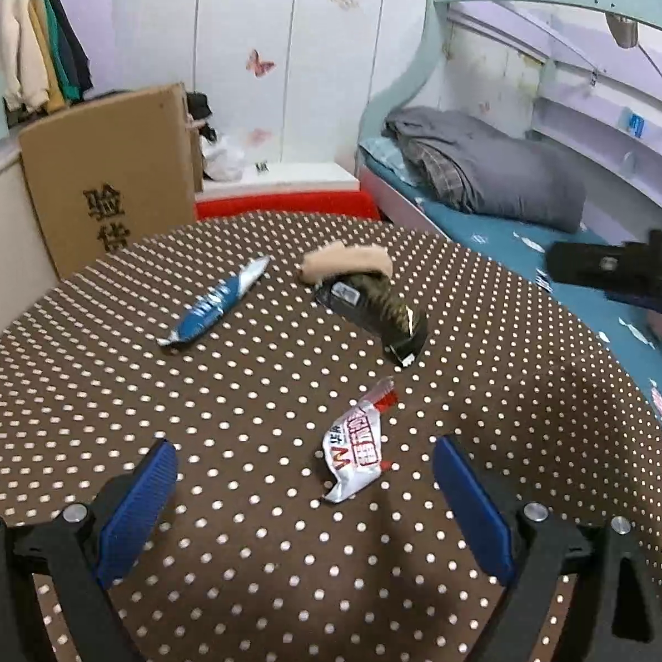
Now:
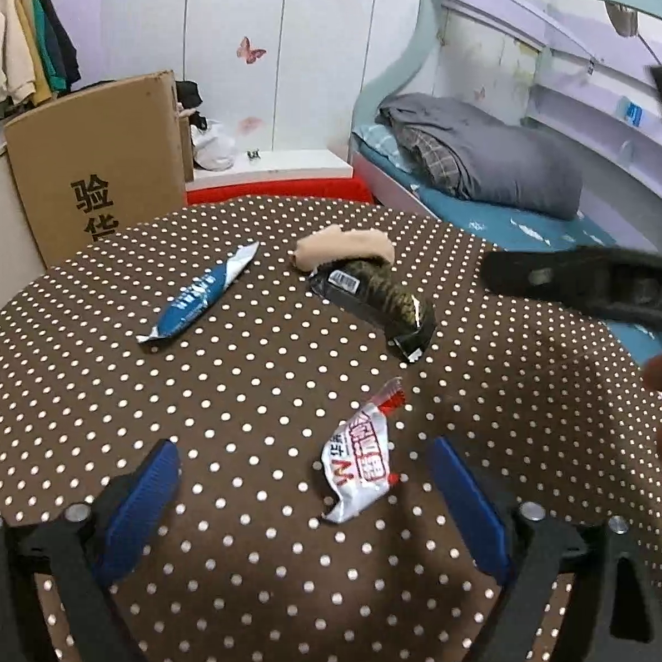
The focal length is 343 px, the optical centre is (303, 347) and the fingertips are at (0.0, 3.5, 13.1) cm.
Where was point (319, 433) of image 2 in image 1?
[321, 426]
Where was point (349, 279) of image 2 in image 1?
[351, 291]
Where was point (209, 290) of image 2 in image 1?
[224, 300]
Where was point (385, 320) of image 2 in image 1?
[382, 329]
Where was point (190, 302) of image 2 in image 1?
[207, 309]
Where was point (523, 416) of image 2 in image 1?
[511, 416]
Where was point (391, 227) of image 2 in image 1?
[391, 242]
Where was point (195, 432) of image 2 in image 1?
[211, 424]
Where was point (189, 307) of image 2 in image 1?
[206, 314]
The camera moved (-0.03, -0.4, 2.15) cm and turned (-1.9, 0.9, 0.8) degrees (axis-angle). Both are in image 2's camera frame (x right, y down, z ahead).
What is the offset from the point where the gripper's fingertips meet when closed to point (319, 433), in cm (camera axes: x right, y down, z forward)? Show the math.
Same point in image 1: (321, 426)
Lens distortion: small
Without the rotation = (321, 426) rotated by (1.9, -0.9, -0.8) degrees = (317, 414)
Disparity in y = 414 − 433 = -19 px
Pixels from centre = 414 − 347 = 67 px
Depth = (focal length × move down − pixels from centre × move ahead) ÷ disparity = (343 × (-0.4) − 67 × 2.15) ÷ (-19) = (-137.2 − 144.05) ÷ (-19) = -281.25 ÷ (-19) = 14.8 cm
Right of the camera = (x − centre x) × depth ÷ focal length = (319 − 303) × 14.8 ÷ 343 = 0.7 cm
Down from the camera = (y − centre y) × depth ÷ focal length = (433 − 347) × 14.8 ÷ 343 = 3.7 cm
From the fingertips = (right, down, depth) − fingertips = (0.7, 3.7, 14.8) − (0.0, 3.5, 13.1) = (0.7, 0.2, 1.7) cm
Between the fingers? no
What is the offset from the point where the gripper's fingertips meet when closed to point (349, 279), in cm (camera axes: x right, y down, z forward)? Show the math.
Same point in image 1: (351, 291)
Lens distortion: small
Without the rotation = (351, 291) rotated by (1.9, -0.9, -0.8) degrees = (345, 279)
Disparity in x = 345 − 349 = -4 px, too small to triangulate
Depth by eye ≈ 20.3 cm
Right of the camera = (x − centre x) × depth ÷ focal length = (349 − 303) × 20.3 ÷ 343 = 2.7 cm
Down from the camera = (y − centre y) × depth ÷ focal length = (279 − 347) × 20.3 ÷ 343 = -4.0 cm
From the fingertips = (right, down, depth) − fingertips = (2.7, -4.0, 20.3) − (0.0, 3.5, 13.1) = (2.7, -7.5, 7.2) cm
Between the fingers? no
